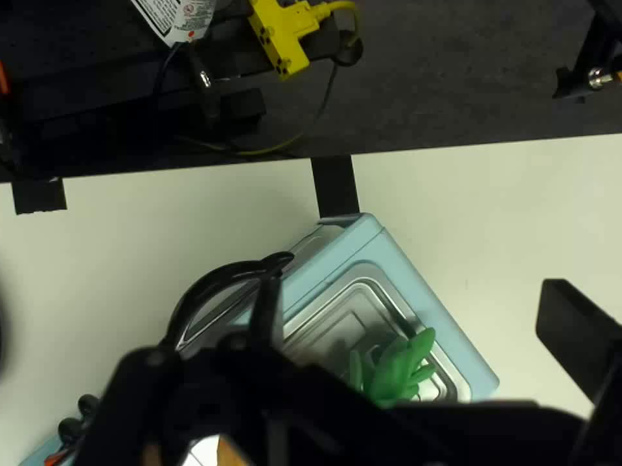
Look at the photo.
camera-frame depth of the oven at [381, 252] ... 0.36 metres
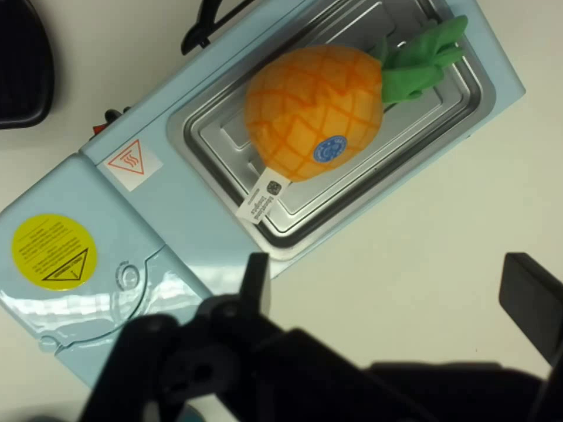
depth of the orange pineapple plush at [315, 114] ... 0.26 metres
